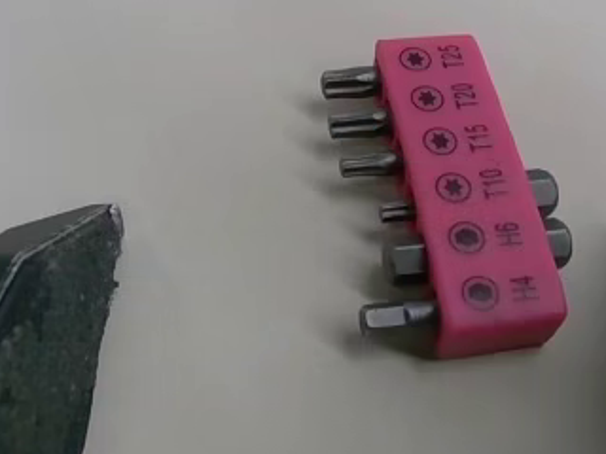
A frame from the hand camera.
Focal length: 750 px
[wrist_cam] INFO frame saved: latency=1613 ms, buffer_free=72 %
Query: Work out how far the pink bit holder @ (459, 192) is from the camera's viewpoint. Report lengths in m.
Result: 0.091
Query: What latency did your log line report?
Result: The log line reported a latency of 1613 ms.
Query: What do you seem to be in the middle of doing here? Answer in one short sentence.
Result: I seem to be moving my gripper in to pick up a pink holder of screwdriver bits.
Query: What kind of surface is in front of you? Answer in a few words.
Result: A plain, pale grey surface.
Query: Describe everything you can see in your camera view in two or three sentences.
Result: A pink holder with six metal bits lies on a plain, pale surface, marked T25, T20, T15, T10, H6 and H4. A dark, worn-looking gripper finger comes in from the left, and a dark shape shows at the right edge. Nothing else is on the visible part of the surface.
